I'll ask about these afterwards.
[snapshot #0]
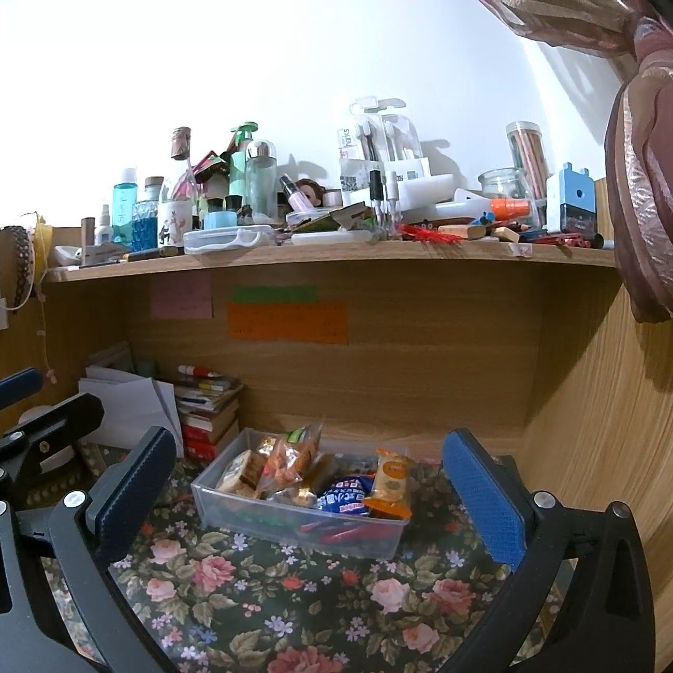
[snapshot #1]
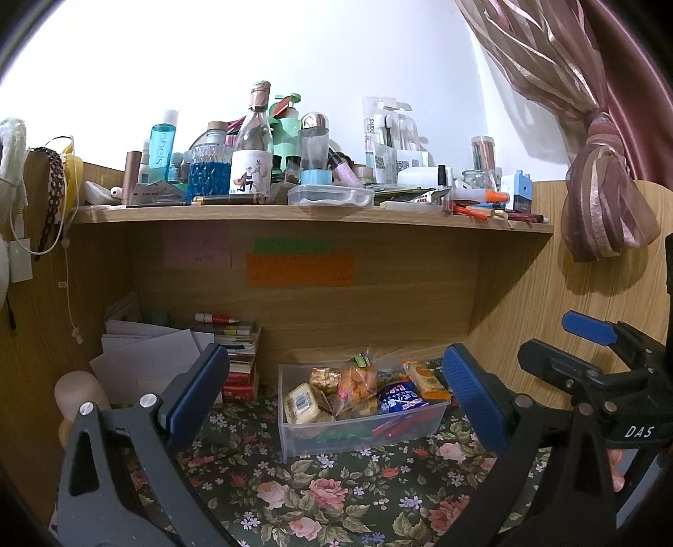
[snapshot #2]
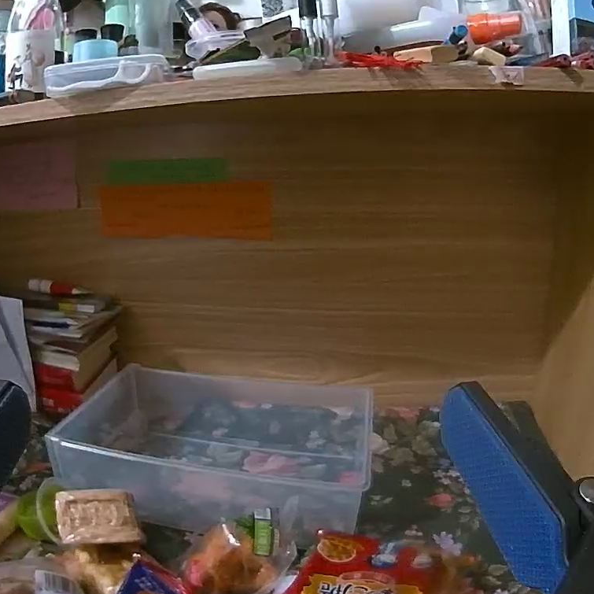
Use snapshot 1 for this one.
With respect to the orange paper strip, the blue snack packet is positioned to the right in the frame.
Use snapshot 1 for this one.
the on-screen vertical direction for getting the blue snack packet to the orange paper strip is up
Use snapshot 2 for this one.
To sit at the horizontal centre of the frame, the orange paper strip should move right.
